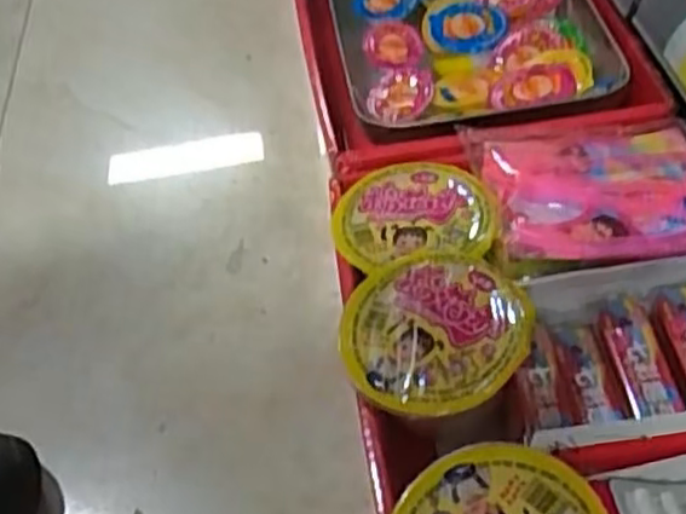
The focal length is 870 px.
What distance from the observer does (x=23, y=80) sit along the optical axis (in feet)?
2.911

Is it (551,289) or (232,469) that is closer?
(551,289)

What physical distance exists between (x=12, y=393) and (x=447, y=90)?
370mm

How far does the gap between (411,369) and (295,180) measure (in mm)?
336

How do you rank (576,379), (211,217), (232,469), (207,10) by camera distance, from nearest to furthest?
(576,379), (232,469), (211,217), (207,10)

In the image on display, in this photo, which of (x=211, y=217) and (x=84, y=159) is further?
(x=84, y=159)

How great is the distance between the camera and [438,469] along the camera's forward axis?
376 millimetres

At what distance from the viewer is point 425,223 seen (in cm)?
50.2

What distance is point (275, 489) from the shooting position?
52.2 centimetres

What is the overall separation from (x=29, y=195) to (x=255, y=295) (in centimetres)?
24.6

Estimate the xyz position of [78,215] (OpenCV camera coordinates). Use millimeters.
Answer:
(-215, -33, 733)

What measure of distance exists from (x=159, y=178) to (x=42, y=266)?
0.399 feet

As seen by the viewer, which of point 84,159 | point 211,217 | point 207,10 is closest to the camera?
point 211,217

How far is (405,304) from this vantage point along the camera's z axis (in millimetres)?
438

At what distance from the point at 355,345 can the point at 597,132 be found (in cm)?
22.7

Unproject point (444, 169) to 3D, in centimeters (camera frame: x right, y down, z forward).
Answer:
(6.1, -5.2, 52.1)

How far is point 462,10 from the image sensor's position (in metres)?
0.698

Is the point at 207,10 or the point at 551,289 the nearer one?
the point at 551,289

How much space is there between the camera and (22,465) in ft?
1.707

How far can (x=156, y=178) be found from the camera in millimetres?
751

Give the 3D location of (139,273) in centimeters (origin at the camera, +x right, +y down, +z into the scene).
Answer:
(-15.2, 1.3, 66.9)

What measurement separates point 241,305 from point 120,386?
0.324 ft

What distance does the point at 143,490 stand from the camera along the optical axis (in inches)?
21.02
